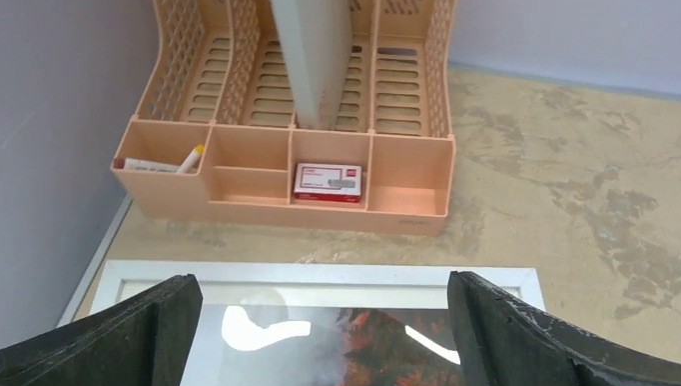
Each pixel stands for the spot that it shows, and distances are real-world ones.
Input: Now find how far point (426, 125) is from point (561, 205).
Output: Point (426, 125) lies at a distance from point (561, 205) of about 186 mm.
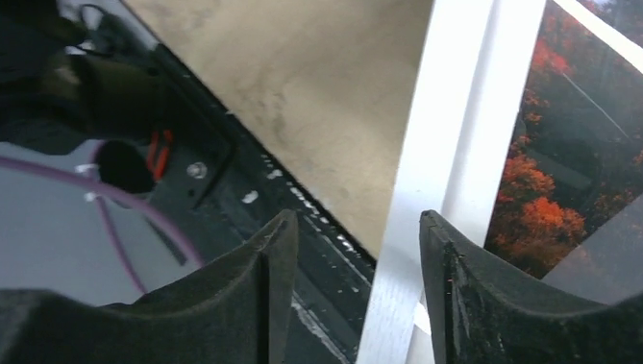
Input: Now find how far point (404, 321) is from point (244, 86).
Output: Point (404, 321) lies at a distance from point (244, 86) of about 226 mm.
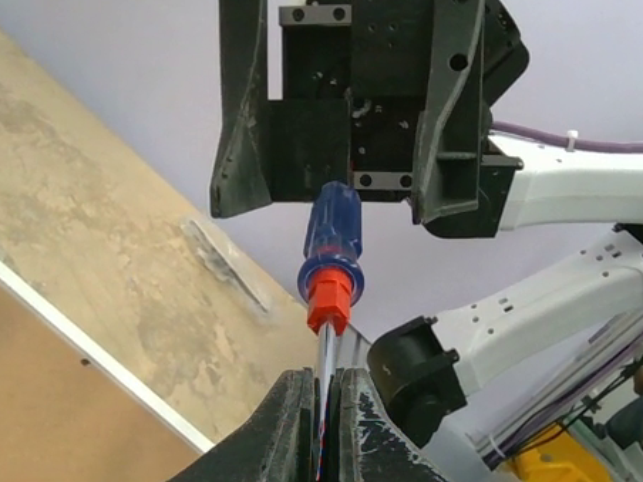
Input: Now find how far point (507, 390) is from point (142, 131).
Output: Point (507, 390) lies at a distance from point (142, 131) of about 617 mm.
